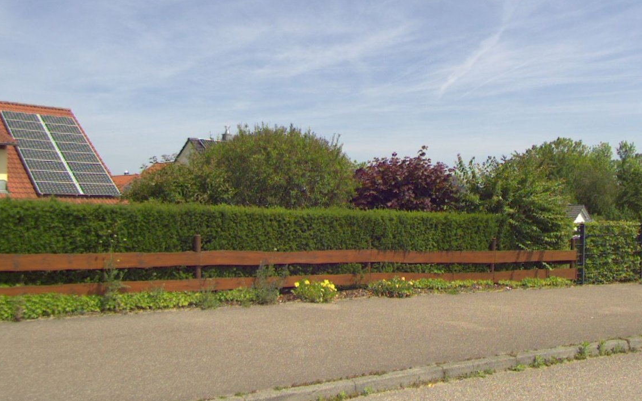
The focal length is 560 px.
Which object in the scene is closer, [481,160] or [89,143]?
[481,160]

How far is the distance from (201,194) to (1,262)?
3292 millimetres

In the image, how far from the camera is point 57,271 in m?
7.13

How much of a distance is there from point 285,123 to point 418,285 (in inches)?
152

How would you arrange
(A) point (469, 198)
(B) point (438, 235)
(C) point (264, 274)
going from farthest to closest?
(A) point (469, 198), (B) point (438, 235), (C) point (264, 274)

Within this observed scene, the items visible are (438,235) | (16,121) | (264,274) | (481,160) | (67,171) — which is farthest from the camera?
(16,121)

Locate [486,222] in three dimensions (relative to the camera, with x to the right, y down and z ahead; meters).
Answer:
(3.25, 0.41, 10.87)

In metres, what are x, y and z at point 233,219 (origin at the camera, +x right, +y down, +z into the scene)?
(-1.28, 0.27, 8.22)

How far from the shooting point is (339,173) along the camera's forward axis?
32.7 ft

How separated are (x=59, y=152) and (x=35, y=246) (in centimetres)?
1753

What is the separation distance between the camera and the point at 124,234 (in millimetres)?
7433

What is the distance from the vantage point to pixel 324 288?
8480mm

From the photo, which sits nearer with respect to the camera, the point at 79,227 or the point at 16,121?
the point at 79,227

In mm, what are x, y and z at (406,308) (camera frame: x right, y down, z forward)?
(1182, 1442, 7648)

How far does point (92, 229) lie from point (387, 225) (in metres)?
4.75

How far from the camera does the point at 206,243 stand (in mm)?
8027

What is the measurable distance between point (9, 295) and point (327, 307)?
12.8ft

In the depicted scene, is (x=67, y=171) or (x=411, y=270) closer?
(x=411, y=270)

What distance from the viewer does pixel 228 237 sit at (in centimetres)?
817

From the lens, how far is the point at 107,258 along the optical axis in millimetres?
7170

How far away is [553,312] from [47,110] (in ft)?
80.1

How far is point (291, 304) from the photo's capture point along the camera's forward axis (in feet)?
25.5

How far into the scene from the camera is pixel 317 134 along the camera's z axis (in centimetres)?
1078
